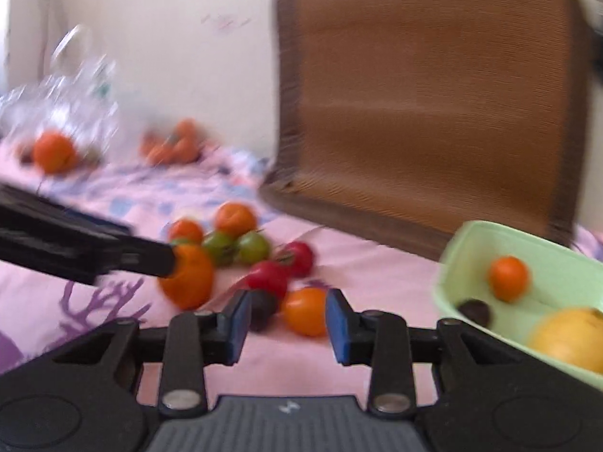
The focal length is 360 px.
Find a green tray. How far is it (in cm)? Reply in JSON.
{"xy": [566, 278], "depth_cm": 24.0}
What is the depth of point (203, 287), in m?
0.22
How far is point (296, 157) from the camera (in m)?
0.48
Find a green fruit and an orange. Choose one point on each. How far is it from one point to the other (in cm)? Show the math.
Green fruit: pixel (253, 248), depth ≈ 27.4 cm
Orange: pixel (187, 287), depth ≈ 21.6 cm
Offset across the image ≈ 4.2 cm
Depth offset = 27.4 - 21.6 = 5.8 cm
Straight-line distance = √(offset across the image² + depth offset²) = √(4.2² + 5.8²) = 7.2 cm
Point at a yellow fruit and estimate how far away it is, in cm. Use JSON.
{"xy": [580, 337], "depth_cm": 13.6}
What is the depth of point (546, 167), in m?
0.31
